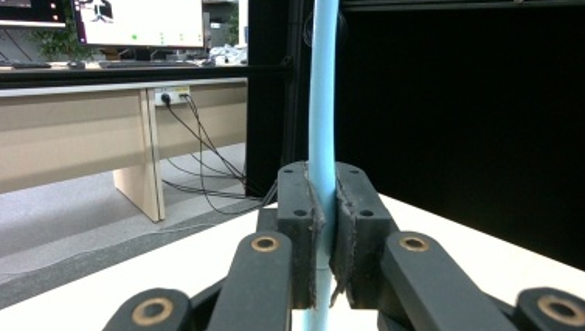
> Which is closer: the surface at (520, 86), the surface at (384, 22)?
The surface at (520, 86)
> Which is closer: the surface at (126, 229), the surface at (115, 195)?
The surface at (126, 229)
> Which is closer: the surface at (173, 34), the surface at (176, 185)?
The surface at (173, 34)
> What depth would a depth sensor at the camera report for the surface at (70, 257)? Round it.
1.4m
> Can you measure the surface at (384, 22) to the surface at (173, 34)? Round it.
1.1m
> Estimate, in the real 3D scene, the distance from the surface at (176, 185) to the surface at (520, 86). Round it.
1.7m
